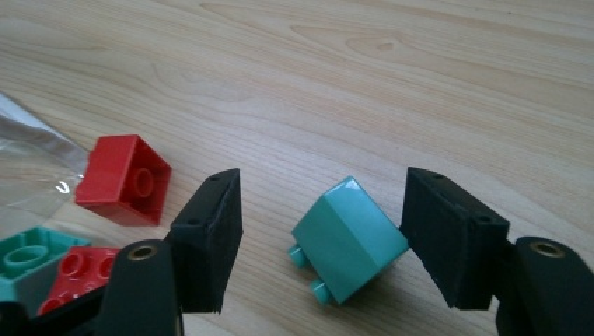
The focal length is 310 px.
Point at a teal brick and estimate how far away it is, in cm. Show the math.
Position in the image: (349, 240)
Endpoints: (311, 208), (370, 280)
Size in pixels = √((370 - 311)² + (280 - 208)²) = 93 px
Physical size ≈ 3.1 cm
Depth = focal length × physical size / size in pixels = 310 × 3.1 / 93 = 10.3 cm
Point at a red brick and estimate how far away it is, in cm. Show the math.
Position in the image: (123, 179)
Endpoints: (87, 165), (167, 185)
Size in pixels = √((167 - 87)² + (185 - 165)²) = 82 px
Physical size ≈ 3.5 cm
Depth = focal length × physical size / size in pixels = 310 × 3.5 / 82 = 13.2 cm
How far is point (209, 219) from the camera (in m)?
0.071
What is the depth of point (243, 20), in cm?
20.5
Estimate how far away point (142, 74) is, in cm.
19.3
